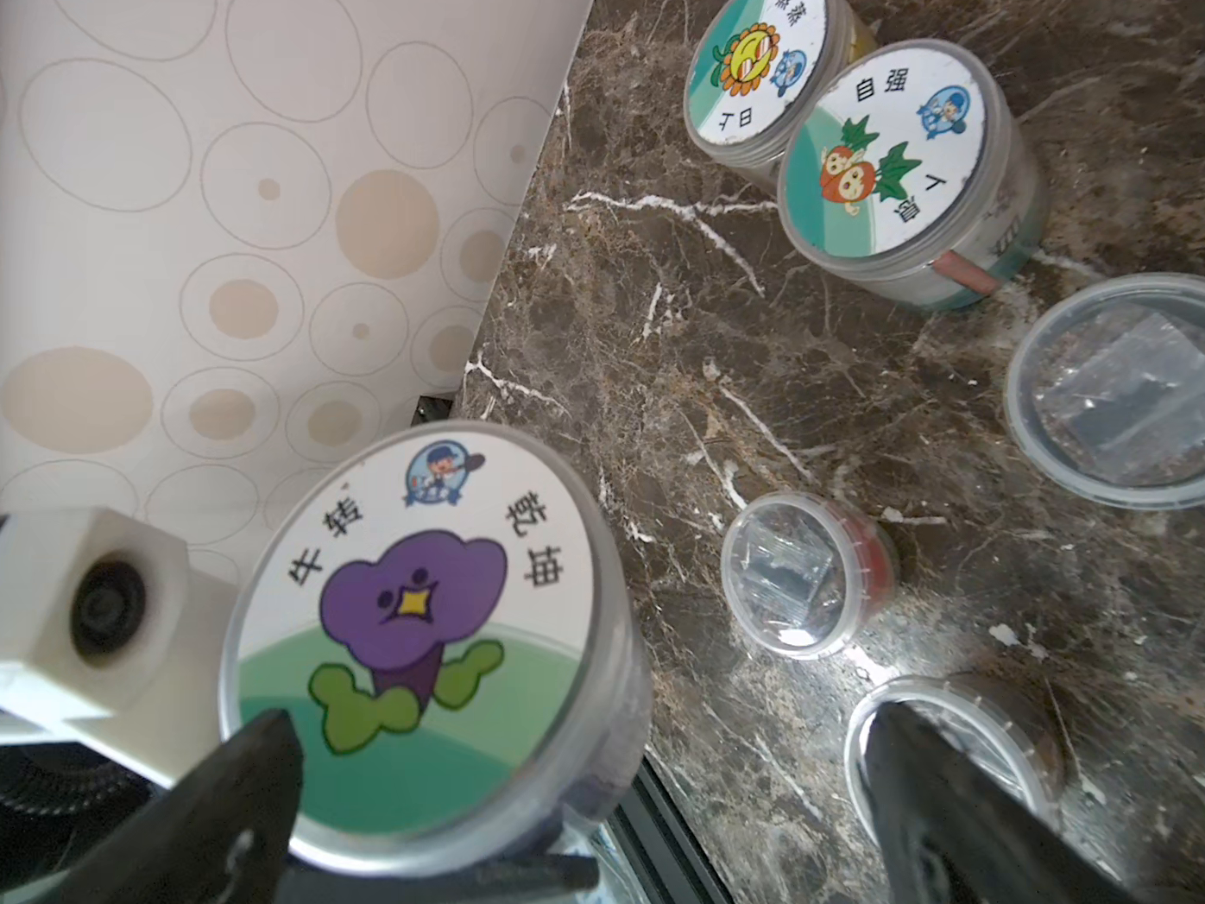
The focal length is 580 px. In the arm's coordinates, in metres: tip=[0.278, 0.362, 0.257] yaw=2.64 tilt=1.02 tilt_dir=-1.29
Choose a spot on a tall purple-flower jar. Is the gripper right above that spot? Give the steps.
Tall purple-flower jar: at (416, 635)
Going straight down, the gripper lands at: (1010, 608)
Gap right in the image: about -0.050 m
Gap up in the image: about 0.009 m, after correcting for the viewing angle (in raw pixels, the point is below the landing spot)
Image right, in the arm's axes = (cos(yaw), sin(yaw)) = (cos(2.64), sin(2.64)) = (-0.877, 0.481)
Image up, in the arm's axes = (-sin(yaw), cos(yaw)) = (-0.481, -0.877)
Move = gap right * image right + gap up * image up = -0.050 * (-0.877, 0.481) + 0.009 * (-0.481, -0.877) = (0.040, -0.032) m
Goal = tip + move = (0.278, 0.362) + (0.040, -0.032) = (0.318, 0.330) m
Distance to move = sqrt(0.040^2 + (-0.032)^2) = 0.051 m
Lined up (within 0.02 m)? 0.051 >= 0.02, so no
